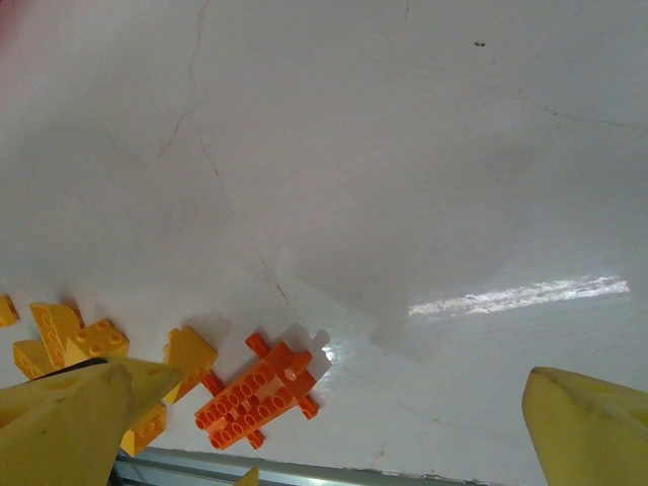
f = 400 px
1. How far ahead along the tool axis is the loose yellow bricks at (86,339) from the TCP? (in m) Answer in JSON.
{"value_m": 0.165}
2. Relative to my gripper, is the loose yellow bricks at (86,339) on the left or the right? Answer in JSON.
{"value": "left"}
3. Going by the picture from the wrist, should the gripper shift up or shift down to point at the metal rail at (208,470)? Answer in JSON.
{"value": "down"}
